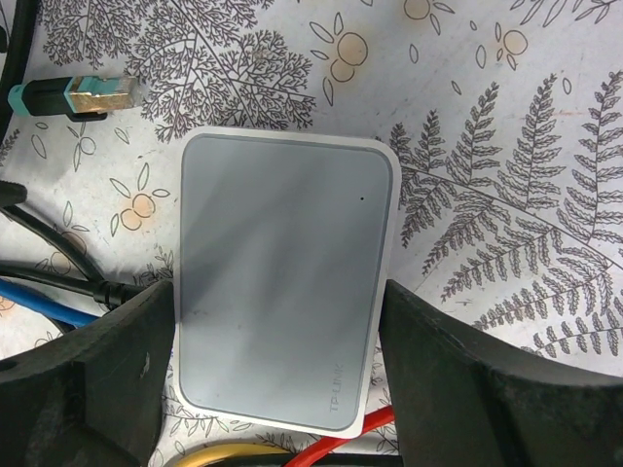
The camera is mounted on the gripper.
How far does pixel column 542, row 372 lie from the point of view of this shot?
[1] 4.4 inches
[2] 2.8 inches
2

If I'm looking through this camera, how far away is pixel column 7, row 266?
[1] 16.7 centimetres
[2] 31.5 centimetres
1

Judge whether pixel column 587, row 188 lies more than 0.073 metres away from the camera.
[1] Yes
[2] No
1

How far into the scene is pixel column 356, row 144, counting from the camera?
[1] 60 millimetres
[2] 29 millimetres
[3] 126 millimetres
3

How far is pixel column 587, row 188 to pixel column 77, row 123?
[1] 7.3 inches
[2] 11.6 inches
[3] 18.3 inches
1

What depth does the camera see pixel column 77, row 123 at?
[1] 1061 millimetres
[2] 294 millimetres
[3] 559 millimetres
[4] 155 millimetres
4

